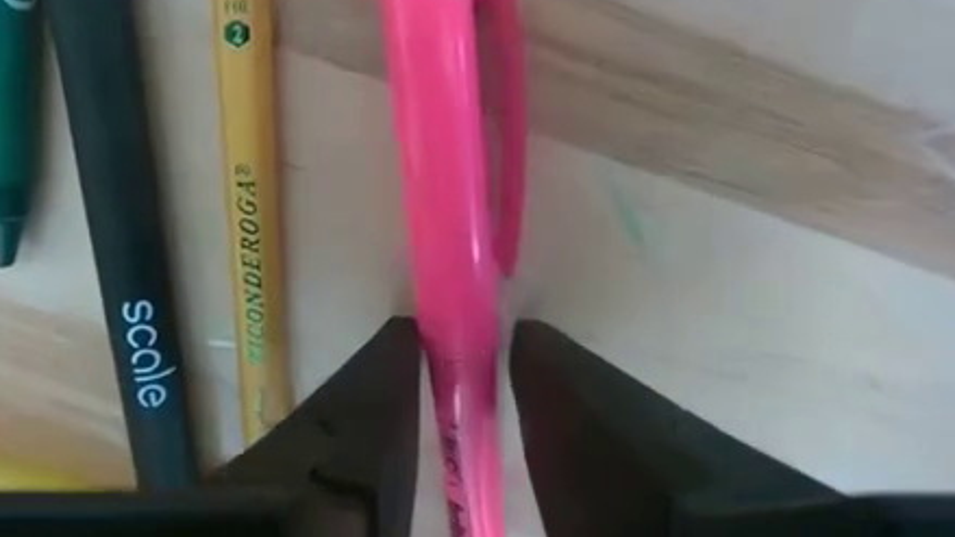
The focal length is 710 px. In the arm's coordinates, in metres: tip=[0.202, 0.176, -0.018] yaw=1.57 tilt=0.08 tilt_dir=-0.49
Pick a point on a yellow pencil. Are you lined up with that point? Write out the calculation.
Yellow pencil: pixel (244, 133)
Going straight down, the gripper lands at: (471, 345)
Error right in the picture ≈ -0.031 m
Error up in the picture ≈ 0.035 m
Picture right, in the arm's axes = (cos(yaw), sin(yaw)) = (cos(1.57), sin(1.57)) = (0.001, 1.000)
Picture up, in the arm's axes = (-sin(yaw), cos(yaw)) = (-1.000, 0.001)
Move = error right × picture right + error up × picture up = -0.031 × (0.001, 1.000) + 0.035 × (-1.000, 0.001) = (-0.035, -0.031) m
Target = tip + move = (0.202, 0.176) + (-0.035, -0.031) = (0.167, 0.145) m
Length of the move = √((-0.035)² + (-0.031)²) = 0.047 m
Lined up (within 0.02 m)? 0.047 ≥ 0.02, so no
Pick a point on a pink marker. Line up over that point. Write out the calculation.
Pink marker: pixel (444, 111)
Going straight down, the gripper lands at: (471, 345)
Error right in the picture ≈ -0.006 m
Error up in the picture ≈ 0.039 m
Picture right, in the arm's axes = (cos(yaw), sin(yaw)) = (cos(1.57), sin(1.57)) = (0.001, 1.000)
Picture up, in the arm's axes = (-sin(yaw), cos(yaw)) = (-1.000, 0.001)
Move = error right × picture right + error up × picture up = -0.006 × (0.001, 1.000) + 0.039 × (-1.000, 0.001) = (-0.039, -0.006) m
Target = tip + move = (0.202, 0.176) + (-0.039, -0.006) = (0.163, 0.170) m
Length of the move = √((-0.039)² + (-0.006)²) = 0.039 m
Lined up to begin with (within 0.02 m)? 0.039 ≥ 0.02, so no
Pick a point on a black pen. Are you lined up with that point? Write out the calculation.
Black pen: pixel (118, 201)
Going straight down, the gripper lands at: (471, 345)
Error right in the picture ≈ -0.048 m
Error up in the picture ≈ 0.026 m
Picture right, in the arm's axes = (cos(yaw), sin(yaw)) = (cos(1.57), sin(1.57)) = (0.001, 1.000)
Picture up, in the arm's axes = (-sin(yaw), cos(yaw)) = (-1.000, 0.001)
Move = error right × picture right + error up × picture up = -0.048 × (0.001, 1.000) + 0.026 × (-1.000, 0.001) = (-0.026, -0.048) m
Target = tip + move = (0.202, 0.176) + (-0.026, -0.048) = (0.176, 0.128) m
Length of the move = √((-0.026)² + (-0.048)²) = 0.055 m
Lined up (within 0.02 m)? 0.055 ≥ 0.02, so no
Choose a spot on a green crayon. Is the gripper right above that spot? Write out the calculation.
Green crayon: pixel (3, 25)
Going straight down, the gripper lands at: (471, 345)
Error right in the picture ≈ -0.060 m
Error up in the picture ≈ 0.048 m
Picture right, in the arm's axes = (cos(yaw), sin(yaw)) = (cos(1.57), sin(1.57)) = (0.001, 1.000)
Picture up, in the arm's axes = (-sin(yaw), cos(yaw)) = (-1.000, 0.001)
Move = error right × picture right + error up × picture up = -0.060 × (0.001, 1.000) + 0.048 × (-1.000, 0.001) = (-0.048, -0.060) m
Target = tip + move = (0.202, 0.176) + (-0.048, -0.060) = (0.154, 0.116) m
Length of the move = √((-0.048)² + (-0.060)²) = 0.077 m
Lined up (within 0.02 m)? 0.077 ≥ 0.02, so no
